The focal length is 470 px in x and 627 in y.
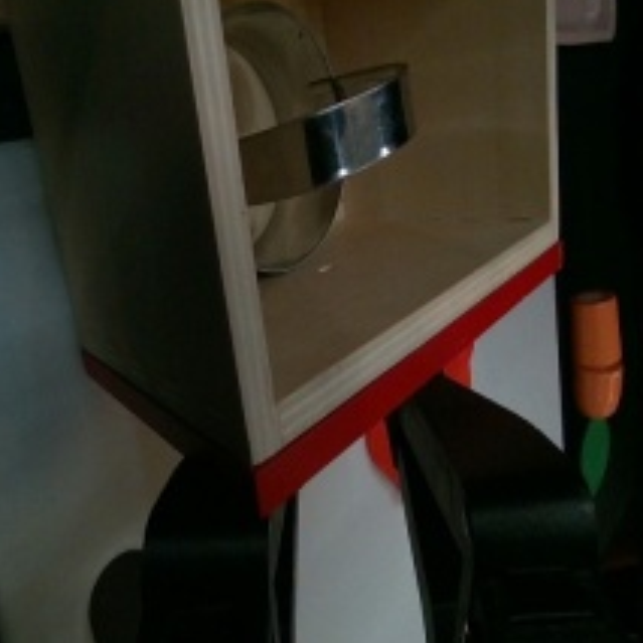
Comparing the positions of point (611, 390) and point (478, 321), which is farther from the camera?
point (611, 390)

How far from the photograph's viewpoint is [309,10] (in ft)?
0.577

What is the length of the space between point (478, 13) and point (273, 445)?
0.115 meters

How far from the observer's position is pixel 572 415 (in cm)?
45.8

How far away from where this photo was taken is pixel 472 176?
5.69 inches

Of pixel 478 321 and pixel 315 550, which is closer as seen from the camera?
pixel 478 321

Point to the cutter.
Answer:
(312, 137)

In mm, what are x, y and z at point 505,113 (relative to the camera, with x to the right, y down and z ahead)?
(54, -46, 134)

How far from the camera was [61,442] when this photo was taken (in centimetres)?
14.4

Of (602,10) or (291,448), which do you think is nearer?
(291,448)

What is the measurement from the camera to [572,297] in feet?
1.416

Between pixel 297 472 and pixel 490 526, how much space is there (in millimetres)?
31

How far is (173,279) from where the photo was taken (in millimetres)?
79

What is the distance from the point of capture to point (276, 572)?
7.1 cm

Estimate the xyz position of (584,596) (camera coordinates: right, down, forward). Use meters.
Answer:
(0.039, 0.031, 0.070)

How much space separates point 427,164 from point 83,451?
130 mm

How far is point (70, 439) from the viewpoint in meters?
0.145

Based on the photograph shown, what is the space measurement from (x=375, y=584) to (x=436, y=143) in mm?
174
